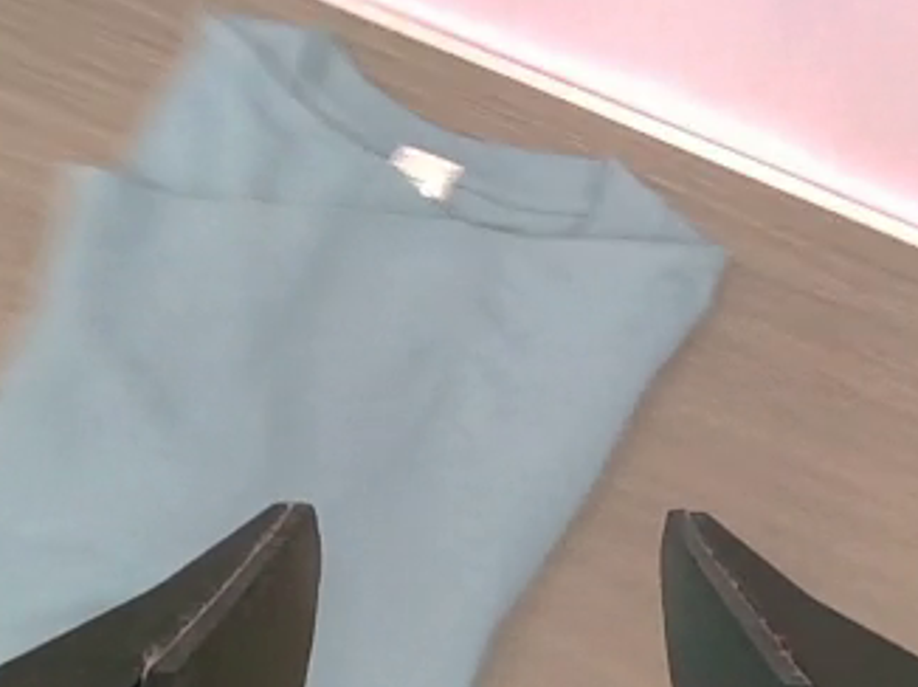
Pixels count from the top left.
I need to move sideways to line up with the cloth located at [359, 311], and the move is 6.1 cm to the left.
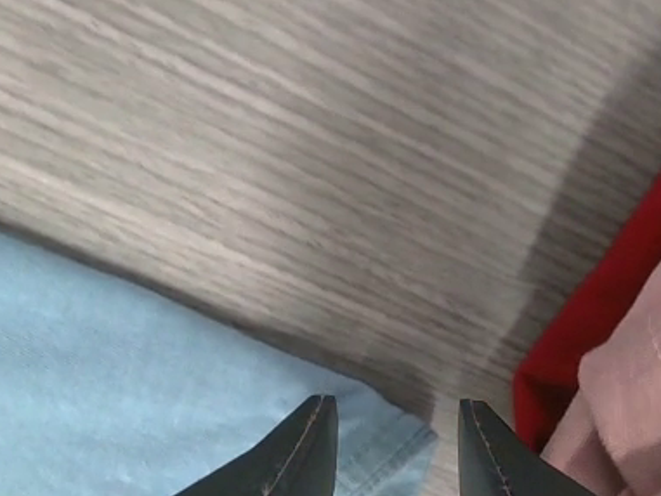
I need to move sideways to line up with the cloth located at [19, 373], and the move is 8.5 cm to the left.
